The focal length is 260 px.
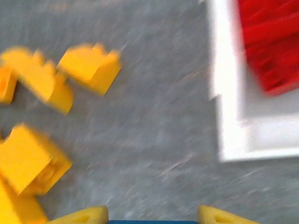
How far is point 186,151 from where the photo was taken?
0.637ft

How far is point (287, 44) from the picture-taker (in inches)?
7.06

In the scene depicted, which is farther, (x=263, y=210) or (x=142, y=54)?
(x=142, y=54)

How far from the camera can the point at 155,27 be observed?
0.23m

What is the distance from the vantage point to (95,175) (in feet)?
0.66

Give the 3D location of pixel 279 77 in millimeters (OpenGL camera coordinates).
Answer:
(88, 24, -176)

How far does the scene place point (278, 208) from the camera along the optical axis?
171mm

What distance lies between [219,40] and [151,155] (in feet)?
0.33

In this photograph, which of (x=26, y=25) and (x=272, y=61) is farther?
(x=26, y=25)

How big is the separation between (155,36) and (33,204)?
16.6 cm

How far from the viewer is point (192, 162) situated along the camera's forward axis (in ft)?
0.63

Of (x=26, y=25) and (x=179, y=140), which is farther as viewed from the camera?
(x=26, y=25)

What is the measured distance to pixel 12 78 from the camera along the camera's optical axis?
233mm

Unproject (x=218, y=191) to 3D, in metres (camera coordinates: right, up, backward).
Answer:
(0.048, -0.056, -0.181)

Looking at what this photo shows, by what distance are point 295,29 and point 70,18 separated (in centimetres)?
19.3

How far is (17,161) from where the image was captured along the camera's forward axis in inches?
7.21

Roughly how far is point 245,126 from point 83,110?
13.1 cm
